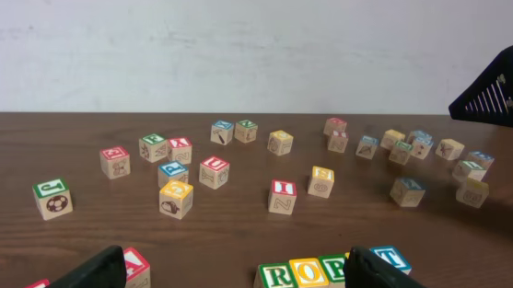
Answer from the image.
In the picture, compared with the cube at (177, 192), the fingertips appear lower.
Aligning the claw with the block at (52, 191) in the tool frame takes 8 in to the left and 4 in down.
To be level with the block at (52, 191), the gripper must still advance 8 in.
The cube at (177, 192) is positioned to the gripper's left.
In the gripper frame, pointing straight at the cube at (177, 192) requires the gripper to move down.
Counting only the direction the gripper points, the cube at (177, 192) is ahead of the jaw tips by 9 in.
